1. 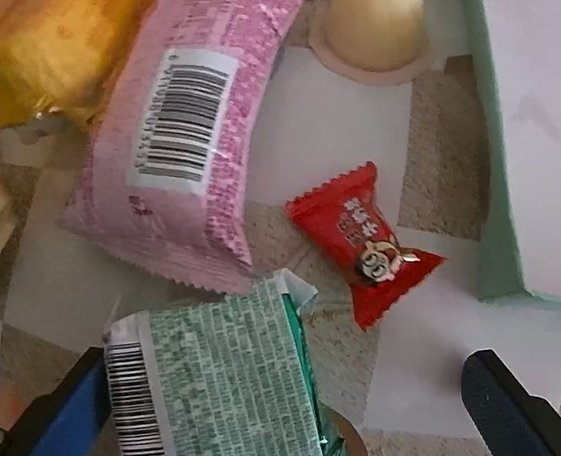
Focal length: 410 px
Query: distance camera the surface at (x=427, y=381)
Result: 0.112 m.
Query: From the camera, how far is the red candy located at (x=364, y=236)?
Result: 0.109 m.
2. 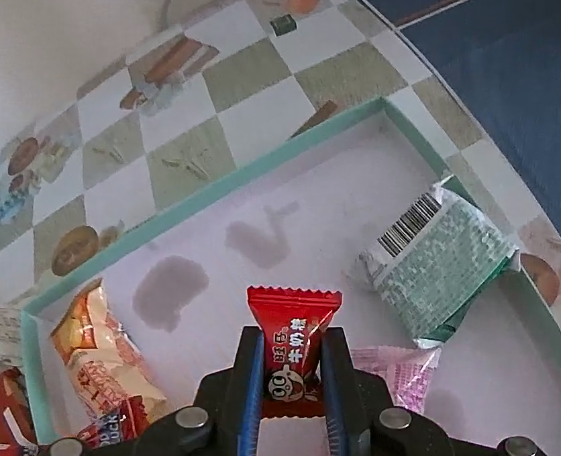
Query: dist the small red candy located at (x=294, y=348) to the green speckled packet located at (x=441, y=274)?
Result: 0.090 m.
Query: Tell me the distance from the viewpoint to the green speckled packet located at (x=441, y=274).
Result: 0.173 m.
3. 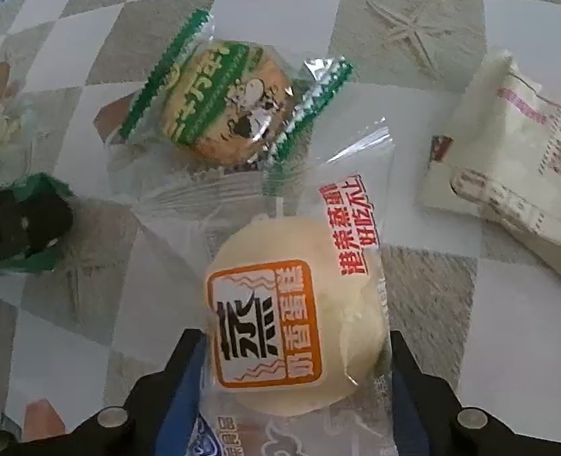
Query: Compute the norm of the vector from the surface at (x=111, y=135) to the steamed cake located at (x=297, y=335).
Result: 0.145 m.
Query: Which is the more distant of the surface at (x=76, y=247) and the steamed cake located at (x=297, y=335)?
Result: The surface at (x=76, y=247).
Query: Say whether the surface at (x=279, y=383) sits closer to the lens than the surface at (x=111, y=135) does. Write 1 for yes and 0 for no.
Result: 1
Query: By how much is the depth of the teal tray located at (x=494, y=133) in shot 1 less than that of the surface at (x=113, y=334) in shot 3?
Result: 0.061 m.
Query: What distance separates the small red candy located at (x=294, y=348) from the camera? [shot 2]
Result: 0.116 m.
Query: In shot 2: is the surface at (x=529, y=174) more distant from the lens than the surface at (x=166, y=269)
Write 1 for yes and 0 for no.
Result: 0
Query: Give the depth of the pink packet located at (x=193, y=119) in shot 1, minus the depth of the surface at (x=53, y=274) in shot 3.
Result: -0.078 m.
